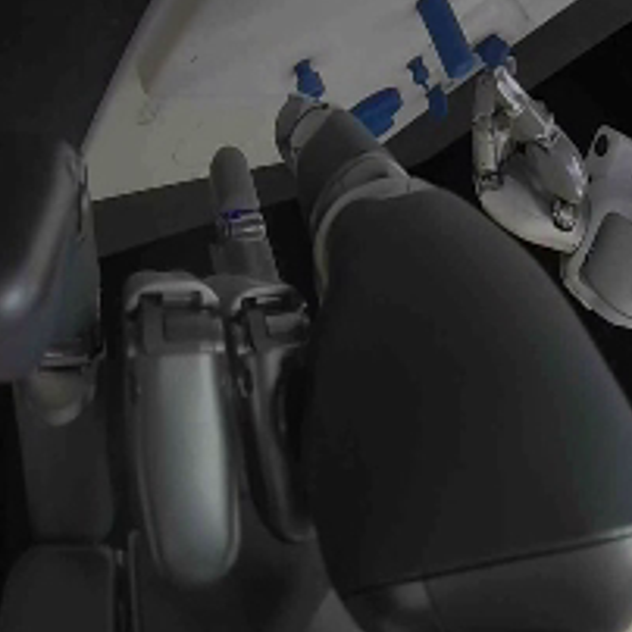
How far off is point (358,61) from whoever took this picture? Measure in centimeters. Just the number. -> 21.3
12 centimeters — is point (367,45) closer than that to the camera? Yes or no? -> No.
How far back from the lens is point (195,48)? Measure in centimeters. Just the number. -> 13.6
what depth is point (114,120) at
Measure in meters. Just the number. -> 0.174
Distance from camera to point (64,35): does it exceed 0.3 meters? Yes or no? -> No.
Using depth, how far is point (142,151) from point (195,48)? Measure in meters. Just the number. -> 0.096
